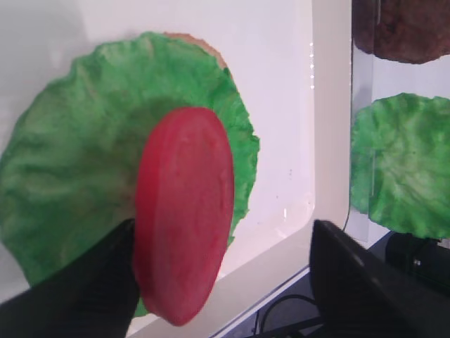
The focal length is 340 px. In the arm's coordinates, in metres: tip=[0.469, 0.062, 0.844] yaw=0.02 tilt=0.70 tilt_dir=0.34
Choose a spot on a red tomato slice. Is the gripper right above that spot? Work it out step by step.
Red tomato slice: pixel (184, 212)
Going straight down, the gripper lands at: (209, 223)
Error right in the picture ≈ -0.014 m
Error up in the picture ≈ 0.009 m
Picture right, in the arm's axes = (cos(yaw), sin(yaw)) = (cos(0.02), sin(0.02)) = (1.000, 0.020)
Picture up, in the arm's axes = (-sin(yaw), cos(yaw)) = (-0.020, 1.000)
Move = error right × picture right + error up × picture up = -0.014 × (1.000, 0.020) + 0.009 × (-0.020, 1.000) = (-0.014, 0.009) m
Target = tip + move = (0.469, 0.062) + (-0.014, 0.009) = (0.455, 0.071) m
Distance to move = √((-0.014)² + 0.009²) = 0.017 m
Lined up (within 0.02 m)? 0.017 < 0.02, so yes
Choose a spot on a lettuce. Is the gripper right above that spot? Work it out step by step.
Lettuce: pixel (69, 183)
Going straight down, the gripper lands at: (209, 223)
Error right in the picture ≈ -0.039 m
Error up in the picture ≈ 0.016 m
Picture right, in the arm's axes = (cos(yaw), sin(yaw)) = (cos(0.02), sin(0.02)) = (1.000, 0.020)
Picture up, in the arm's axes = (-sin(yaw), cos(yaw)) = (-0.020, 1.000)
Move = error right × picture right + error up × picture up = -0.039 × (1.000, 0.020) + 0.016 × (-0.020, 1.000) = (-0.039, 0.015) m
Target = tip + move = (0.469, 0.062) + (-0.039, 0.015) = (0.430, 0.077) m
Distance to move = √((-0.039)² + 0.015²) = 0.042 m
Lined up (within 0.02 m)? 0.042 ≥ 0.02, so no
